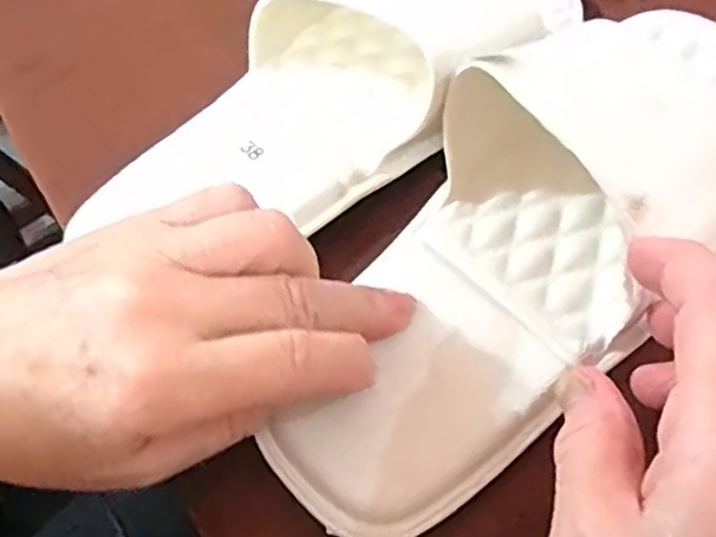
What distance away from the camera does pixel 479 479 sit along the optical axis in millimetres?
224

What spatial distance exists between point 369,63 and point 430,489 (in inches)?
7.18

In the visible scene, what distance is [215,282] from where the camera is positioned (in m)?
0.205

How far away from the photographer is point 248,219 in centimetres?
21.1

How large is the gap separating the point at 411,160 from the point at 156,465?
14.5 centimetres

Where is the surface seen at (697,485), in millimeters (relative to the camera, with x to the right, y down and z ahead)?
(72, 46, 151)

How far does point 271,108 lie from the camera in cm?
29.9

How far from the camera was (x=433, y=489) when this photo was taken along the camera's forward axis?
0.221 metres

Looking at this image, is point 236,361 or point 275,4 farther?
point 275,4

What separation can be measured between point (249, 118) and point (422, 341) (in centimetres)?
12.0

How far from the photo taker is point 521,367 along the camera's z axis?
23.6 centimetres

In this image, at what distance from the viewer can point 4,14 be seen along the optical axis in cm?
36.1

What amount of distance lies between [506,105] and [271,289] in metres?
0.120

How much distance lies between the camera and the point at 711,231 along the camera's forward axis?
239 mm

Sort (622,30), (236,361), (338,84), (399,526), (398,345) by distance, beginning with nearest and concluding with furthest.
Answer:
(236,361), (399,526), (398,345), (622,30), (338,84)

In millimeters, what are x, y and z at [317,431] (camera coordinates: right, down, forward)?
(-13, 50, 227)

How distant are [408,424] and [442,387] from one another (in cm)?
1.7

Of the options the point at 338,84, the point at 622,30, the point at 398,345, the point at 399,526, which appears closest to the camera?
the point at 399,526

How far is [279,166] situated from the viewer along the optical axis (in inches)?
11.08

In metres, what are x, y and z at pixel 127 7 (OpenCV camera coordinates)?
(-0.123, -0.139, 0.389)

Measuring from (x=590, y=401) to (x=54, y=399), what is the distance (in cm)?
14.1

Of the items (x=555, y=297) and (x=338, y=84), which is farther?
(x=338, y=84)

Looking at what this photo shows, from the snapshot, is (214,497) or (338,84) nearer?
(214,497)
